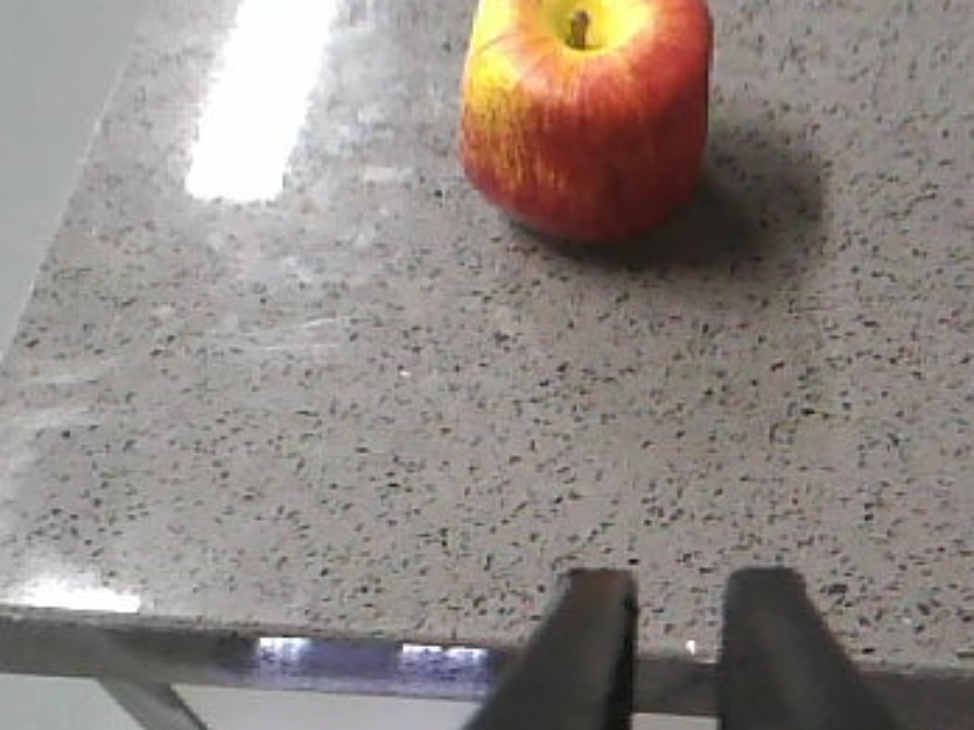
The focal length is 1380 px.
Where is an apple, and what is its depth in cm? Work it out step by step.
Location: (589, 46)
Edge pixels: (462, 87), (705, 102)
Apparent size = sqrt((705 - 462)^2 + (102 - 87)^2) = 243 px
Physical size: about 6.0 cm
Distance = focal length * physical size / apparent size = 1380 * 6.0 / 243 = 34.1 cm
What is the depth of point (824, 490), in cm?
33.6
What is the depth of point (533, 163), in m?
0.343
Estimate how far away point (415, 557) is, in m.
0.327
